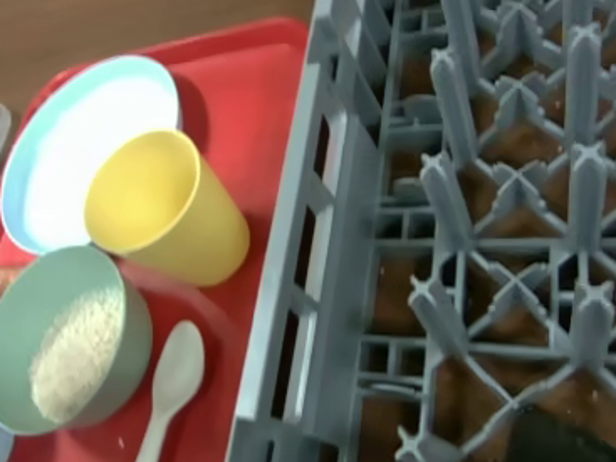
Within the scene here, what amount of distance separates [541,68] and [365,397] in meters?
0.204

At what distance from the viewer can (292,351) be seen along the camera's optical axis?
0.800 ft

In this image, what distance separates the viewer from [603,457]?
7.7 cm

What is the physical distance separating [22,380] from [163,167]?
176mm

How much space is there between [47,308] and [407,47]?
11.68 inches

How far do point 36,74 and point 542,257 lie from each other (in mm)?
518

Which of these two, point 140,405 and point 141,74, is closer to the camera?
point 140,405

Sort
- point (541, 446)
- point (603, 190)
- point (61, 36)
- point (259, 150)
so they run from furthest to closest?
point (61, 36) → point (259, 150) → point (603, 190) → point (541, 446)

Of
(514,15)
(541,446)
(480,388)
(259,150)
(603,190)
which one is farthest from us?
(259,150)

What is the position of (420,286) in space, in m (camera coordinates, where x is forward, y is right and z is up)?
(0.199, 0.039, -0.020)

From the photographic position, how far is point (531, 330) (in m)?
0.260

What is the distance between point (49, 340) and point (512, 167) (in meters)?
0.311

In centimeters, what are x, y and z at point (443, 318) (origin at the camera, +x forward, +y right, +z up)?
(21.7, 5.2, -3.4)

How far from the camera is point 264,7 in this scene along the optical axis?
1.473ft

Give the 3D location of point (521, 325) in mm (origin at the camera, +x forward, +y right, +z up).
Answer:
(263, 97, -43)

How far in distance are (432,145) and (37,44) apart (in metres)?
0.476

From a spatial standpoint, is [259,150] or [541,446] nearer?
[541,446]

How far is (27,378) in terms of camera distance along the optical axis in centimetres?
34.7

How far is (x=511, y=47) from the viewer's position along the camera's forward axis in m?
0.320

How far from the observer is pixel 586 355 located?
0.224 meters

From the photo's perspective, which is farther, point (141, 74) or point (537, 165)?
point (141, 74)

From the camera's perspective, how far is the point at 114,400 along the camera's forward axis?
31.1 cm

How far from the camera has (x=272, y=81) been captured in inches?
15.91
